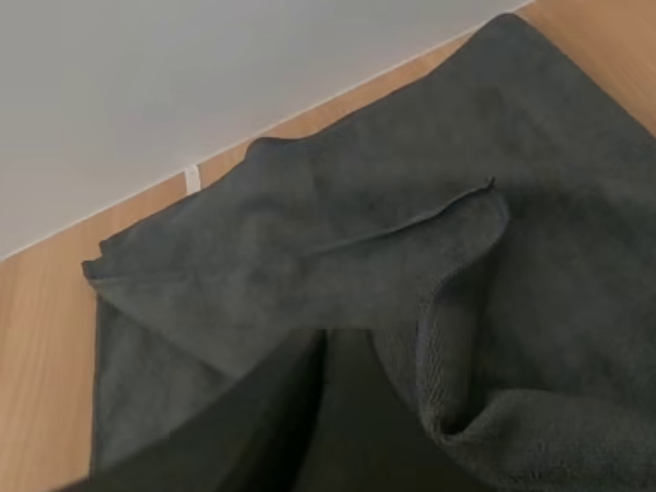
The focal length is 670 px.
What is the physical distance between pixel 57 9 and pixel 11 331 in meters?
0.237

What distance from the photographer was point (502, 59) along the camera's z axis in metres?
0.440

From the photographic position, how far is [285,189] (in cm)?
47.0

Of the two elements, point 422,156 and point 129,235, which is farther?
point 129,235

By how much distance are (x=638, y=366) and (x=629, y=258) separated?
0.059 m

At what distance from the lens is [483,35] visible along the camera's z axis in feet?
1.491

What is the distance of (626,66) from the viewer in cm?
40.6

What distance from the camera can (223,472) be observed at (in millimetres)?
71

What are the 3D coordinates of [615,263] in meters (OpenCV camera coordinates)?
(0.149, 0.009, 0.333)

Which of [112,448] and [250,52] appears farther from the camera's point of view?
[250,52]

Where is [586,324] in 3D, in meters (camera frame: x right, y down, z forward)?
(0.128, 0.039, 0.323)

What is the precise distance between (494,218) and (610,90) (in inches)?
4.66

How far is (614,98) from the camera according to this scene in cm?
39.6

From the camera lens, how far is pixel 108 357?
45.2cm

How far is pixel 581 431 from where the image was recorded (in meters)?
0.272

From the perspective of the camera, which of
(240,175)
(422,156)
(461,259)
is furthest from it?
(240,175)

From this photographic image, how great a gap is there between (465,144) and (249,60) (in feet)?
0.550

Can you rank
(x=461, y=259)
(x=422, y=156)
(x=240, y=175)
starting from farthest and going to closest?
(x=240, y=175)
(x=422, y=156)
(x=461, y=259)

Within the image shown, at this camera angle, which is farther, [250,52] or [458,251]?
[250,52]

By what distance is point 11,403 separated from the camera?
0.473 meters

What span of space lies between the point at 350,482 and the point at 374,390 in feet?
0.094

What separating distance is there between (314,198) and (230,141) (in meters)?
0.112

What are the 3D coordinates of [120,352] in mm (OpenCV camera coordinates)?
(-131, 67, 450)
